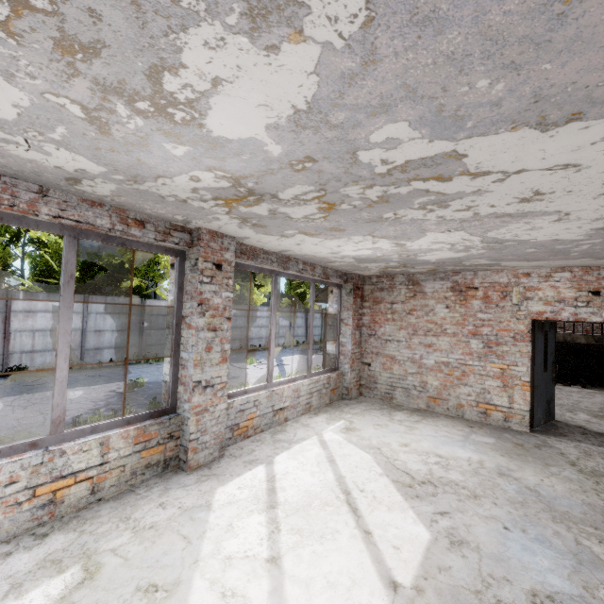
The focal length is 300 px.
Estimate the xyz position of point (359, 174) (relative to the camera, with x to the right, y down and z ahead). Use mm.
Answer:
(436, -977, 2307)

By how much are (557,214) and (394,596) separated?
365 cm

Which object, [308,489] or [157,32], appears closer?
[157,32]

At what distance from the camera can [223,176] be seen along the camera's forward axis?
2.45m

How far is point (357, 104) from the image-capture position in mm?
1544

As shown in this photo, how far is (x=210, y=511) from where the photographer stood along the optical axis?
317 centimetres

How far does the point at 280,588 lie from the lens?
233 centimetres

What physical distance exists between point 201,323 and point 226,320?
1.35ft

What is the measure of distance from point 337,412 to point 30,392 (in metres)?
11.6

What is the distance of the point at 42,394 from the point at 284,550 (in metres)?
12.3

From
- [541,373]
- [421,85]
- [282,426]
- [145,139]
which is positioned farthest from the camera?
[541,373]

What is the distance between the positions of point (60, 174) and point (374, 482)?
15.4 ft

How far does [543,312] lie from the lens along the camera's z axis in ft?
19.2

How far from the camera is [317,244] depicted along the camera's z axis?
4.75 meters

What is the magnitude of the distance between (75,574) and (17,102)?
10.9ft

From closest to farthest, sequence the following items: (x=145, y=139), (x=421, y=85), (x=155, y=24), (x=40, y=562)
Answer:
(x=155, y=24) → (x=421, y=85) → (x=145, y=139) → (x=40, y=562)

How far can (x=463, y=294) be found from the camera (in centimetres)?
668

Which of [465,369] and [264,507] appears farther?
[465,369]

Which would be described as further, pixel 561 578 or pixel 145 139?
pixel 561 578

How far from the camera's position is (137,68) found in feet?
4.51

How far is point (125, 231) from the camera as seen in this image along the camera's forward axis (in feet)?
11.2

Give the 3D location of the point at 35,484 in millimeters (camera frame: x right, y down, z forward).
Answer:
(-2481, 1700, 2811)

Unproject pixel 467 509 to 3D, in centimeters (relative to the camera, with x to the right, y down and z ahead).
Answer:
(187, 234, 341)
